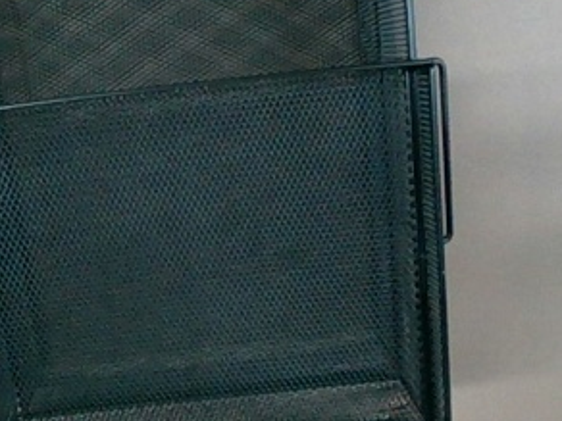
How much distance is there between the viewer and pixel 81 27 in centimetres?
46.2

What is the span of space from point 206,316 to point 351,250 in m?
0.105

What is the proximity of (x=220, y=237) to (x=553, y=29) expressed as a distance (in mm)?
251

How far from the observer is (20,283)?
1.555 ft

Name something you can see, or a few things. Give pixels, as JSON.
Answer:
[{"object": "black mesh basket", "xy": [174, 256]}]

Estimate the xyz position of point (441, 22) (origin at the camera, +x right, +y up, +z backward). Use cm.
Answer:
(10.1, 12.0, -48.4)

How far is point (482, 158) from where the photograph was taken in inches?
19.87

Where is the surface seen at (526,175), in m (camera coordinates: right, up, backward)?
(0.162, 0.023, -0.510)

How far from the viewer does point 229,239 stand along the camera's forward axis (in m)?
0.481

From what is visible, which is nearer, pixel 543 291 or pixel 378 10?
pixel 378 10

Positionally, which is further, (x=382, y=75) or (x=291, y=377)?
(x=291, y=377)

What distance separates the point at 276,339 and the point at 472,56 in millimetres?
224

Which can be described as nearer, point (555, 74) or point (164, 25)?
point (164, 25)

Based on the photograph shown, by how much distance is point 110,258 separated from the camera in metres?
0.483

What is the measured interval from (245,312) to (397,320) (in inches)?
4.06

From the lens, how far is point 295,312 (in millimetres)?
498

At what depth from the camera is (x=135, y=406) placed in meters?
0.451

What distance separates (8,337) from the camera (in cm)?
44.5
